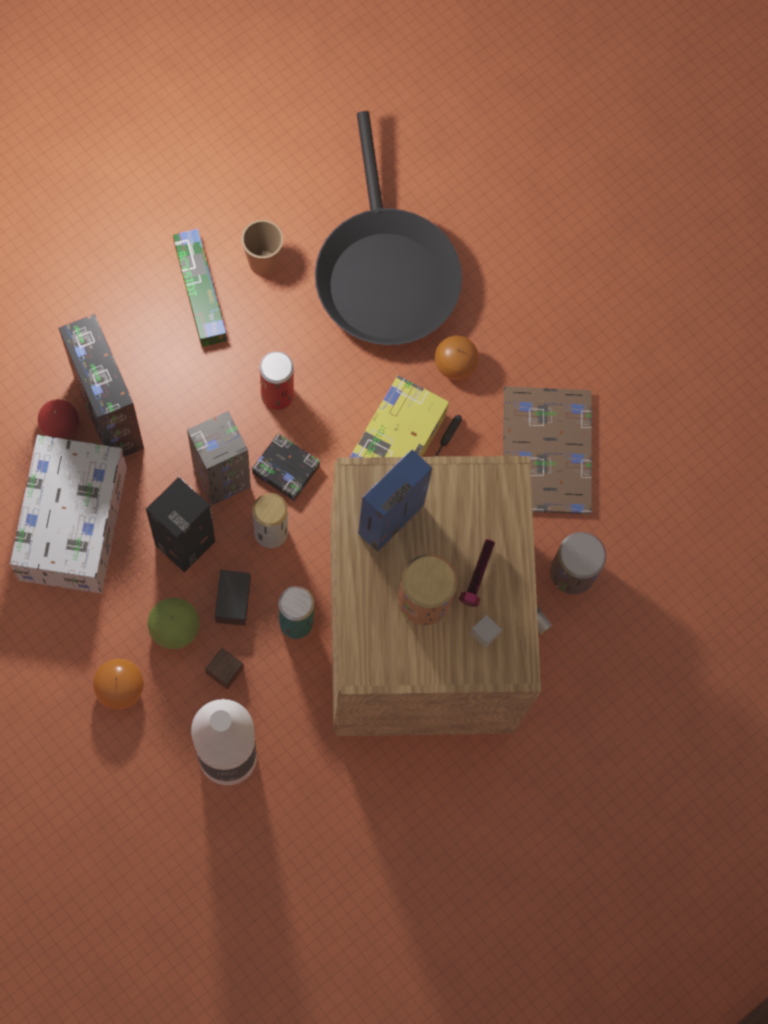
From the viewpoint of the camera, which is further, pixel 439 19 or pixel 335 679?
pixel 439 19

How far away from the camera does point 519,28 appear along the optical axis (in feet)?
10.868

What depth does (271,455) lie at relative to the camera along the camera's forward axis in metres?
3.048

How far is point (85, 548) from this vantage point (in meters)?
2.917

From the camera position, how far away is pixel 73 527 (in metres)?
2.925

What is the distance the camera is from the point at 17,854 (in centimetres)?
288.3

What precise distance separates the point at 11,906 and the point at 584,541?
102.0 centimetres

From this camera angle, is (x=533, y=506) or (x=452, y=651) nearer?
(x=452, y=651)

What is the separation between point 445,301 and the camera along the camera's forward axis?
3147 mm

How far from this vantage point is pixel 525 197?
3.224 meters

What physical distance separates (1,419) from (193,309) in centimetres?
35.3

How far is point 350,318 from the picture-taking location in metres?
3.144

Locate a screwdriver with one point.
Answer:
(450, 432)

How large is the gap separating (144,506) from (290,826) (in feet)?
1.821

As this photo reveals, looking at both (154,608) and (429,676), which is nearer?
(429,676)

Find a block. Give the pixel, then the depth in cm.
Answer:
[485,631], 263.0 cm

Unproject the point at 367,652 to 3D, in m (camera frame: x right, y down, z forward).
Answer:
(-0.023, 0.193, 2.645)

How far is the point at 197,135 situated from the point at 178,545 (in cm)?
77.5

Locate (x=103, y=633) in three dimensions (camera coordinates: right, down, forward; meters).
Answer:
(-0.435, 0.188, 2.983)
